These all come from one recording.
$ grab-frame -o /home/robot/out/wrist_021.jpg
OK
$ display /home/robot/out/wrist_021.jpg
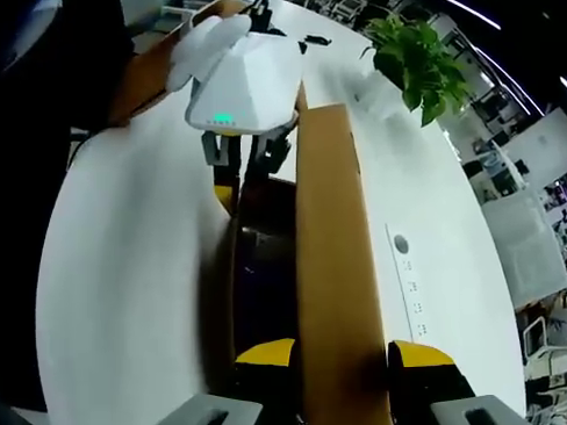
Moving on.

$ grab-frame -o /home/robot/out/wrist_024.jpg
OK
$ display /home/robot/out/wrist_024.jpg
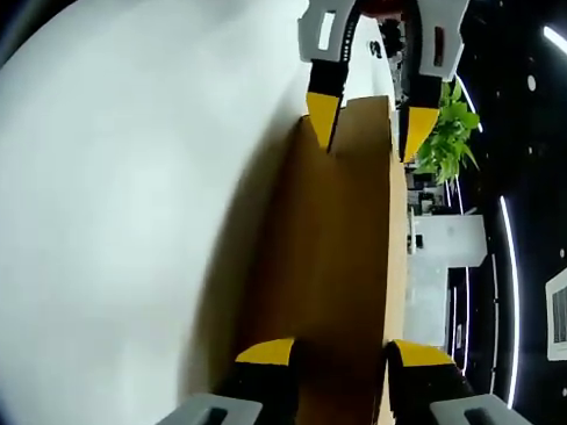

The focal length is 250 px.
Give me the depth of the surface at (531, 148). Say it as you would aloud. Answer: one hundred ninety-four centimetres
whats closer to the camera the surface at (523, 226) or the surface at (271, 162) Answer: the surface at (271, 162)
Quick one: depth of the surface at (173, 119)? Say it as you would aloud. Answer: twelve centimetres
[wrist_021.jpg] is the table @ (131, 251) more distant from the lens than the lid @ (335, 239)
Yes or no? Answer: yes
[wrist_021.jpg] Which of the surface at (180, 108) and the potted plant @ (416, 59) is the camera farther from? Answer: the potted plant @ (416, 59)
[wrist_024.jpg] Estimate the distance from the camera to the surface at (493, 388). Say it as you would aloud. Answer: two hundred thirty-four centimetres
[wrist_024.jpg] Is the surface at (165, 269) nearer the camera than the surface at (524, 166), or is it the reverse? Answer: the surface at (165, 269)
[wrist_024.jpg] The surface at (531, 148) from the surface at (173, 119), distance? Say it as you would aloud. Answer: three hundred ninety centimetres
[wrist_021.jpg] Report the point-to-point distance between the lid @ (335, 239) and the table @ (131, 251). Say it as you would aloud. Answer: twenty-five centimetres
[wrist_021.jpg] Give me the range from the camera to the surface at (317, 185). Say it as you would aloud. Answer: sixteen centimetres
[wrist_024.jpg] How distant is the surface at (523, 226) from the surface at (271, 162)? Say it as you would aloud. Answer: four hundred thirteen centimetres
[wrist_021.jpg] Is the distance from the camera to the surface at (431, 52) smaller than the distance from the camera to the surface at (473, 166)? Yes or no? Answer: yes
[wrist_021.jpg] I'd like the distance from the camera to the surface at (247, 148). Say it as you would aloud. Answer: forty centimetres
